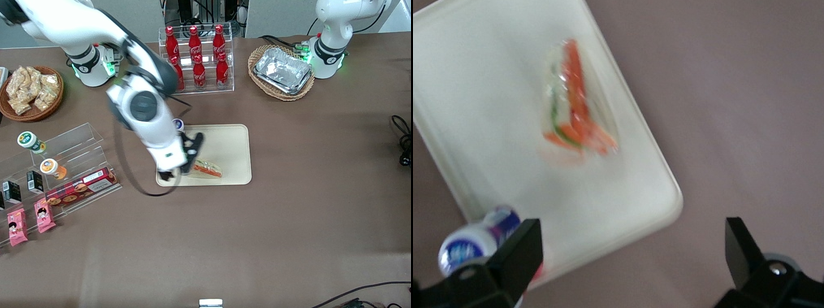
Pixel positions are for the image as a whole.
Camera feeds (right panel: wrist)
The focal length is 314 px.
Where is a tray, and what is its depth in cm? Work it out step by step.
Position in the image: (465, 73)
Endpoints: (438, 169), (622, 75)
Span in the image = sqrt((622 - 438)^2 + (169 - 75)^2) = 207 px
Physical span: about 27.0 cm
Depth = focal length * physical span / span in the image = 314 * 27.0 / 207 = 41.0 cm
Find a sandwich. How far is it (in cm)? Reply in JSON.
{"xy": [576, 108], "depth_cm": 37.9}
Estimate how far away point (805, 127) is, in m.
0.394
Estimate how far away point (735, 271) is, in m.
0.119
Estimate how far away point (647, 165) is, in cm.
39.9
